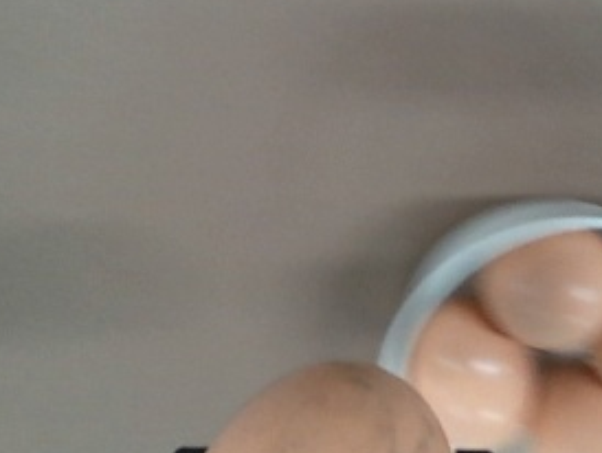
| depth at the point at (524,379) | 10.3in |
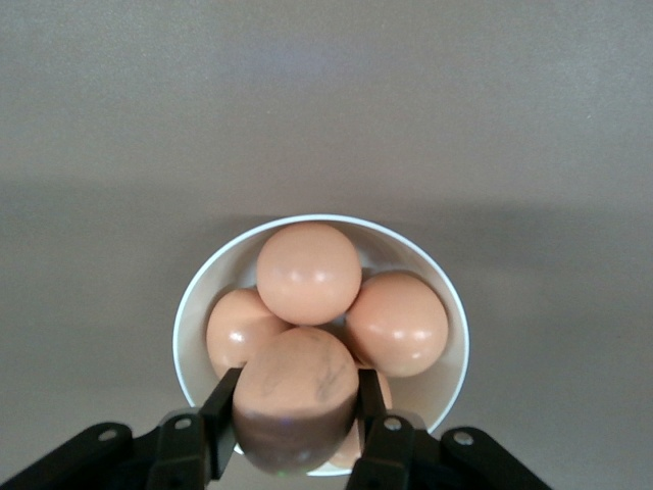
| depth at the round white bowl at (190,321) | 6.4in |
